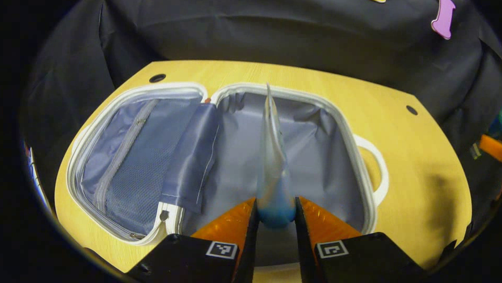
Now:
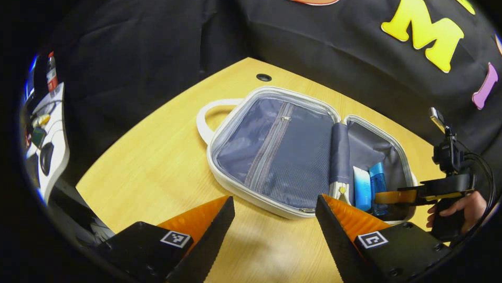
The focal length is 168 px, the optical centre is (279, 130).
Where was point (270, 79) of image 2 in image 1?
[164, 77]
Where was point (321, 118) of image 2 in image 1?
[189, 104]
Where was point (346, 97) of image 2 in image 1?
[263, 64]
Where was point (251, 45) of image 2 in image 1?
[152, 48]
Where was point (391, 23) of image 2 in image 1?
out of view
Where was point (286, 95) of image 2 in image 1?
[152, 92]
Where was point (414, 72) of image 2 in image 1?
[336, 9]
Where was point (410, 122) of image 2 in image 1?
[362, 71]
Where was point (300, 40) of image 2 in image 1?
[187, 23]
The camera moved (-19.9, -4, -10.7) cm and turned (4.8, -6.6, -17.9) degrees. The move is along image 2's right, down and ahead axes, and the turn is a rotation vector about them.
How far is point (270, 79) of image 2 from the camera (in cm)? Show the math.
Match in image 1: (164, 77)
Lens distortion: too large to triangulate
Depth: about 55.3 cm
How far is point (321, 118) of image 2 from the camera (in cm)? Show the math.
Match in image 1: (189, 104)
Lens distortion: too large to triangulate
Depth: about 38.1 cm
